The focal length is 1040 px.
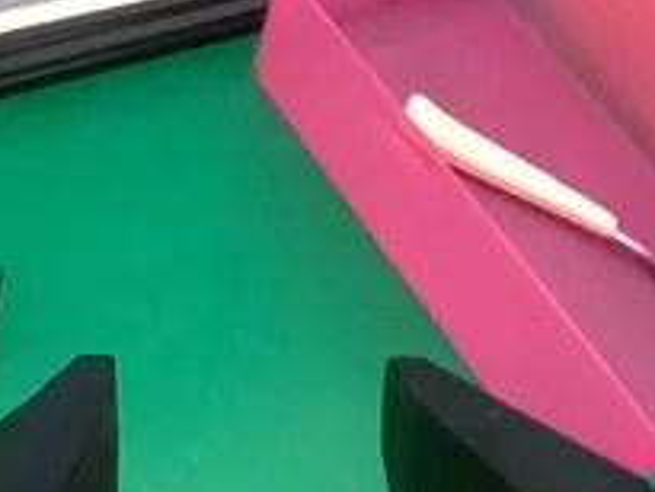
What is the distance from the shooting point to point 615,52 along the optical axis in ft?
1.804

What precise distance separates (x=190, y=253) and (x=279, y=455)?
88 millimetres

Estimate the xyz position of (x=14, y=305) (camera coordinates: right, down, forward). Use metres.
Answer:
(-0.117, 0.022, 0.373)

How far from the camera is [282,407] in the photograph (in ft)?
1.297

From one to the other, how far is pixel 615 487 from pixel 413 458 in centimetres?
2.3

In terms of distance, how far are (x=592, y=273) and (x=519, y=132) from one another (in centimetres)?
7.9

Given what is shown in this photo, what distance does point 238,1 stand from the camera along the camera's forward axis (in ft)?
1.575

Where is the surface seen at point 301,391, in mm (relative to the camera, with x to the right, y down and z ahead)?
(-11, 56, 403)

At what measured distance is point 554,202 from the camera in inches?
19.43

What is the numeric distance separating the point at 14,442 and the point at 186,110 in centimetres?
38.1

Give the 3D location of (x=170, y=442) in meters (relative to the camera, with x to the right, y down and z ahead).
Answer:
(-0.057, 0.071, 0.370)

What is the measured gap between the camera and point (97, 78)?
443 mm

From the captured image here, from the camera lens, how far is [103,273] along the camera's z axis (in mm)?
395

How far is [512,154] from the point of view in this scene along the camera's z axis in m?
0.494

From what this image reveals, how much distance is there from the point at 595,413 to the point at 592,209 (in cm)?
13.6

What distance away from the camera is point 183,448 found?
0.371 metres

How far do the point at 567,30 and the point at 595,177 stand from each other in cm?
8.7

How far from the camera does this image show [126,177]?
422mm
